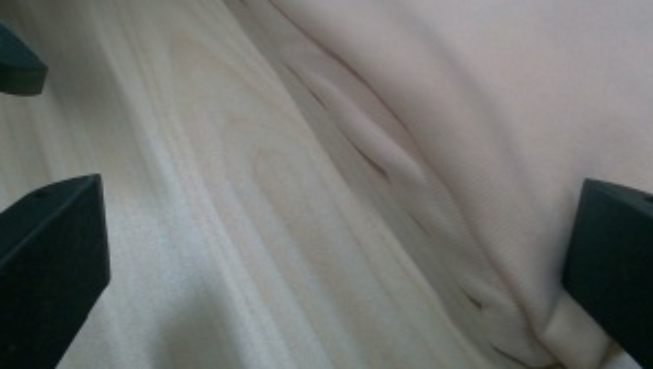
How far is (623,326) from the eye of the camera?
7.9cm

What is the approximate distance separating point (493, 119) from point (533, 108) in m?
0.01

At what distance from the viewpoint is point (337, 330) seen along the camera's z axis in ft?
0.34

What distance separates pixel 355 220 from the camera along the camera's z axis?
0.375ft

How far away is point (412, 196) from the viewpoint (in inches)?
4.48

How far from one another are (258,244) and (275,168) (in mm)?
21

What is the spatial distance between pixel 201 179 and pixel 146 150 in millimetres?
20

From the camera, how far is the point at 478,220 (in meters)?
0.09

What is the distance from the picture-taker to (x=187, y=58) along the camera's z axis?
0.464 ft

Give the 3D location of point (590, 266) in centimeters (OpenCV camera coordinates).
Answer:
(4.4, 1.4, 8.4)

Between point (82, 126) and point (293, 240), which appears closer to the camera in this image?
point (293, 240)

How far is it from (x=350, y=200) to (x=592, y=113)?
0.180ft

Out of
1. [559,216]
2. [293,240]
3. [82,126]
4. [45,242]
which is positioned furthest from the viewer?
[82,126]

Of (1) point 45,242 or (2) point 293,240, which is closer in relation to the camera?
(1) point 45,242

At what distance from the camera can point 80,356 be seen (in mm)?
105

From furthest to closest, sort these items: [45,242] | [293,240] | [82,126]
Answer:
[82,126] → [293,240] → [45,242]

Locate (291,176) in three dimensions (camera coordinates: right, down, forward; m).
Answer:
(-0.009, -0.002, 0.121)

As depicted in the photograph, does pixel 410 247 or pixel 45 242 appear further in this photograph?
pixel 410 247

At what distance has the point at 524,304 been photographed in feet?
0.28

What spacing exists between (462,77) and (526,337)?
0.05 meters

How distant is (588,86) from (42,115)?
0.14 m

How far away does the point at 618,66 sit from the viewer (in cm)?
10.9

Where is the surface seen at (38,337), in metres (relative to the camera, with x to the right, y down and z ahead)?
(-0.038, 0.020, 0.062)
